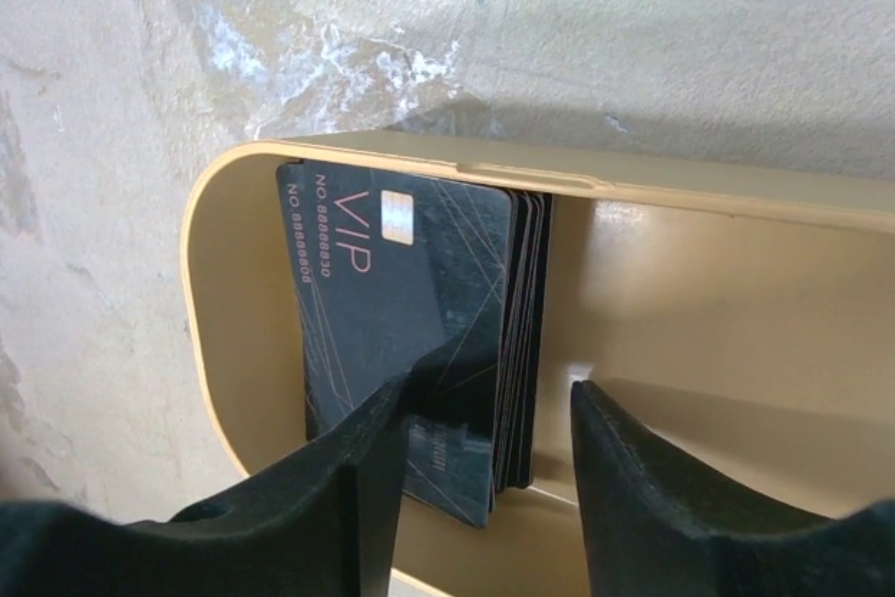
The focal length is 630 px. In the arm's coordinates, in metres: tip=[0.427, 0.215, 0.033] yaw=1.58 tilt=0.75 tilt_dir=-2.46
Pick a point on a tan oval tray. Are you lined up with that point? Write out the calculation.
Tan oval tray: at (832, 325)
Where the gripper would land if lowered vertically: (489, 392)
Error right in the picture ≈ 0.069 m
Error up in the picture ≈ 0.024 m
Picture right, in the arm's axes = (cos(yaw), sin(yaw)) = (cos(1.58), sin(1.58)) = (-0.009, 1.000)
Picture up, in the arm's axes = (-sin(yaw), cos(yaw)) = (-1.000, -0.009)
Move = error right × picture right + error up × picture up = 0.069 × (-0.009, 1.000) + 0.024 × (-1.000, -0.009) = (-0.025, 0.069) m
Goal = tip + move = (0.427, 0.215) + (-0.025, 0.069) = (0.402, 0.284) m
Distance to move = √((-0.025)² + 0.069²) = 0.073 m
Lined up (within 0.02 m)? 0.073 ≥ 0.02, so no
